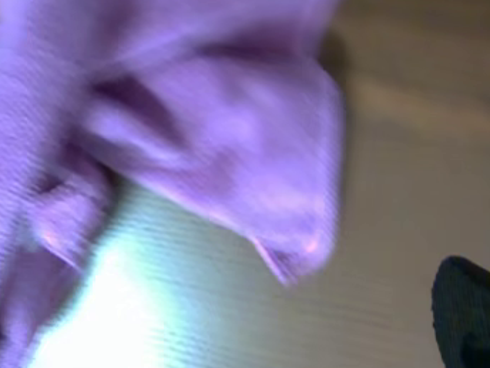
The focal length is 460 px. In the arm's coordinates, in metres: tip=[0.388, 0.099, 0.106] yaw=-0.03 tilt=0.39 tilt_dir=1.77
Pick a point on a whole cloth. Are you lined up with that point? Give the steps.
Whole cloth: at (134, 70)
Where the gripper would land: (229, 185)
Offset right in the image ≈ -0.041 m
Offset up in the image ≈ 0.050 m
Image right, in the arm's axes = (cos(yaw), sin(yaw)) = (cos(-0.03), sin(-0.03)) = (1.000, -0.030)
Image up, in the arm's axes = (-sin(yaw), cos(yaw)) = (0.030, 1.000)
Move = offset right · image right + offset up · image up = -0.041 · (1.000, -0.030) + 0.050 · (0.030, 1.000) = (-0.040, 0.051) m
Goal = tip + move = (0.388, 0.099) + (-0.040, 0.051) = (0.348, 0.150) m
Length of the move = √((-0.040)² + 0.051²) = 0.065 m
Lined up (within 0.02 m)? 0.065 ≥ 0.02, so no
